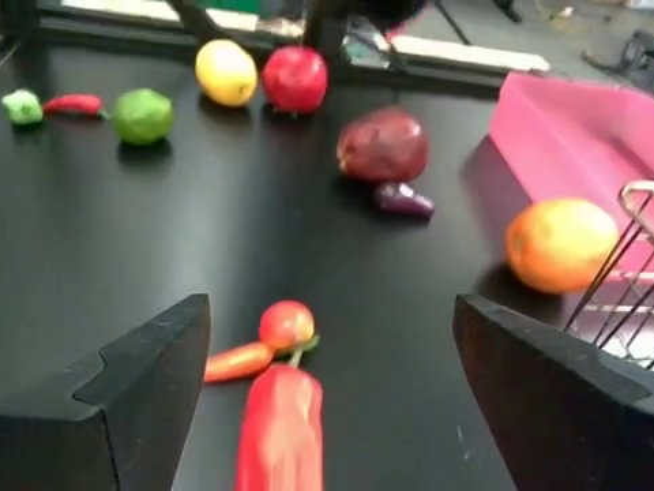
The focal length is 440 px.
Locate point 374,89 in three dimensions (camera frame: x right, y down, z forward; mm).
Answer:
(59, -198, 568)

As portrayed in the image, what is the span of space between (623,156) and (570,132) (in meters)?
0.07

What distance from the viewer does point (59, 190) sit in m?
0.33

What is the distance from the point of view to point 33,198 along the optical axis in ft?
1.05

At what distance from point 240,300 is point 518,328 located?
227mm

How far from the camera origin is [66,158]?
358mm

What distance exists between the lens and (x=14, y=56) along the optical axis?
45.9 centimetres

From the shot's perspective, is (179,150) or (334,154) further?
(334,154)

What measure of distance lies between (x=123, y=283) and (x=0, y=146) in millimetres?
190

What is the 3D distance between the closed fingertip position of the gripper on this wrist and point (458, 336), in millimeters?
28

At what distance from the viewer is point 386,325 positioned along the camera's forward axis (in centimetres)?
30.3

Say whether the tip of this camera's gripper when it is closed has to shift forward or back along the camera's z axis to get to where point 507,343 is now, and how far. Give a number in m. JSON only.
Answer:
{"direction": "back", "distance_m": 0.022}

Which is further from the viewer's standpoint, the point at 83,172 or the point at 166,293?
the point at 83,172

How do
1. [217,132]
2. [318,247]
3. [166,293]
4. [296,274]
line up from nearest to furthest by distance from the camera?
1. [166,293]
2. [296,274]
3. [318,247]
4. [217,132]

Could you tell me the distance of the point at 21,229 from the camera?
29.7 centimetres

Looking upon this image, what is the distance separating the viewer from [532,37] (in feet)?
11.63

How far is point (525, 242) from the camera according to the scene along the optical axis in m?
0.33

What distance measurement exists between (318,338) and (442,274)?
0.12 meters

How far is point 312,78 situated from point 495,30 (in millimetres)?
3640

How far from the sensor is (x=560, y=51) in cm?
344.6

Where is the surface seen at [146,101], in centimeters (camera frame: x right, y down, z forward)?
(-15.3, -12.2, 36.7)

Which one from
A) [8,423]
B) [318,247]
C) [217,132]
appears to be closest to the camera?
[8,423]

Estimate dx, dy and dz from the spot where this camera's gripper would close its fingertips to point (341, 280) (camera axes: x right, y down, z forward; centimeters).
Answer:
(0.6, 0.7, 21.5)

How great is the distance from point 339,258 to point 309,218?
0.05 metres

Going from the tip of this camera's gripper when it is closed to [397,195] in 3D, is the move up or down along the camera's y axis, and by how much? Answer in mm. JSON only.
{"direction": "up", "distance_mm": 60}

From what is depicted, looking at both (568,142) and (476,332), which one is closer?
(476,332)

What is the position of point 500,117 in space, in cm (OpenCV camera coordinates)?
(19.3, -14.2, 50.3)
